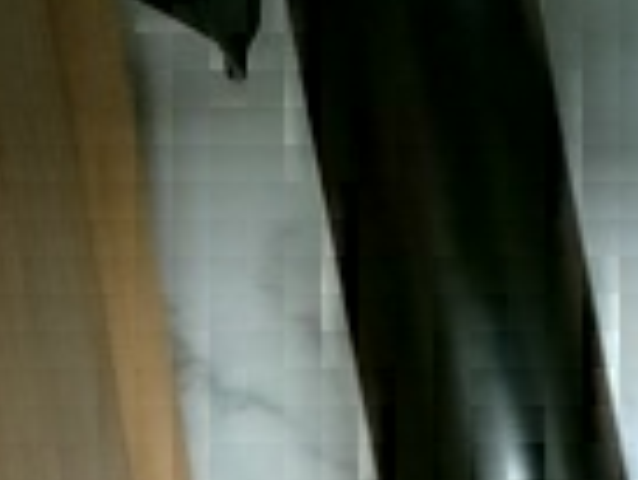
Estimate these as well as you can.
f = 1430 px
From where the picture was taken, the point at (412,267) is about 12.0 centimetres away.
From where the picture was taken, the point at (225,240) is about 21.3 centimetres away.
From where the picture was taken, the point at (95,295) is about 18.5 centimetres away.
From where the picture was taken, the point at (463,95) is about 12.1 centimetres away.
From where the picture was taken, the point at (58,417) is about 16.1 centimetres away.
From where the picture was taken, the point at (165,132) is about 21.5 centimetres away.
